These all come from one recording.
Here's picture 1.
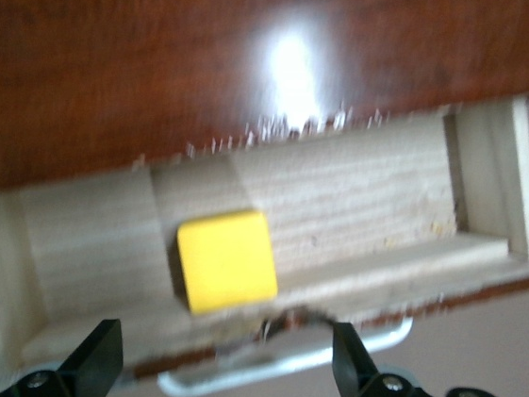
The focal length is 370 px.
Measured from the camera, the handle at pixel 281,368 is 228 mm away.
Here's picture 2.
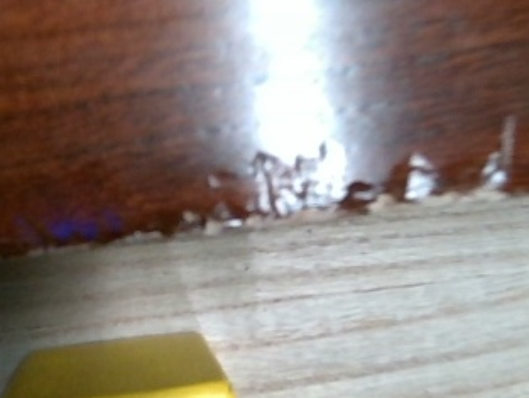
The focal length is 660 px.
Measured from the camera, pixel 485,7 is 100 mm away.
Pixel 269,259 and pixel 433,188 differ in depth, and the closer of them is pixel 433,188.
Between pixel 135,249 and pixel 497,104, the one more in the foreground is pixel 497,104.
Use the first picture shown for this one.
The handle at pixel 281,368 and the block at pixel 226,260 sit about 84 mm from each other.
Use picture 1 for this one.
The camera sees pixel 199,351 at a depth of 187 mm.
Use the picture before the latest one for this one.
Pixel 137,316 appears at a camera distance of 225 mm.
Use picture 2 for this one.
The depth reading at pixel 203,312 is 180 mm.
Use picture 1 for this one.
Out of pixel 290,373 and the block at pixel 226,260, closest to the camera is the block at pixel 226,260.
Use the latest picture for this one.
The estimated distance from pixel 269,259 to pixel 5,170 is 107 mm.
